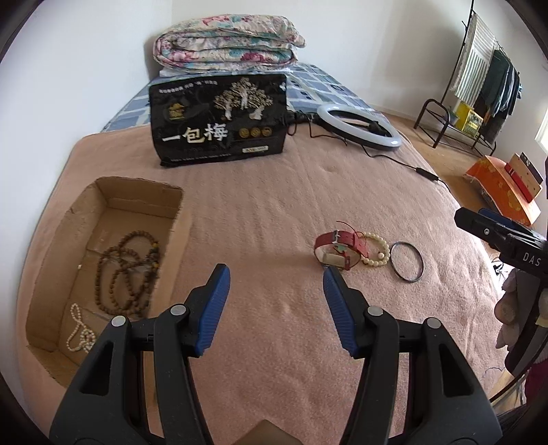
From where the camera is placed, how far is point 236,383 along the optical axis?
160mm

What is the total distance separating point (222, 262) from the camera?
9.66 inches

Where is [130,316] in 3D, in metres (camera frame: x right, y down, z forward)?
(-0.161, 0.112, 0.175)

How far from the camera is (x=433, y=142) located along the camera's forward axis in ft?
4.80

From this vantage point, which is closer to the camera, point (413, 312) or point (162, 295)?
point (162, 295)

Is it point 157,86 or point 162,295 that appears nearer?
point 162,295

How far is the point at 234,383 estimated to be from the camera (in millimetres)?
159

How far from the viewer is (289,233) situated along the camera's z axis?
28.3 cm

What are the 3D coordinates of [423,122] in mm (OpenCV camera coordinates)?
(1579, -1001, 1672)

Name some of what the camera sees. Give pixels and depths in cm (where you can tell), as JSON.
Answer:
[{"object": "brown bead necklace", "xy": [128, 274]}, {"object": "cream bead bracelet", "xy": [376, 253]}, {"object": "black snack bag", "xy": [219, 119], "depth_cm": 32.2}, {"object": "cardboard box", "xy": [54, 260]}, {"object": "ring light", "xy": [358, 125]}, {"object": "folded floral quilt", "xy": [226, 44], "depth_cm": 73.9}]

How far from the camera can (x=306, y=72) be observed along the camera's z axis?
1032 mm

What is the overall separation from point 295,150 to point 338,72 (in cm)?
144.4

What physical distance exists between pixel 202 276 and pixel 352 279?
0.18 meters

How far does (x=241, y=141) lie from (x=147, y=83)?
869 millimetres

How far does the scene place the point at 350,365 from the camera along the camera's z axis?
0.585 feet

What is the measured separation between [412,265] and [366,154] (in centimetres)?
28.3

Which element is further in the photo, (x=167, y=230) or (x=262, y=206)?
(x=262, y=206)

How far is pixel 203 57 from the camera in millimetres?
753
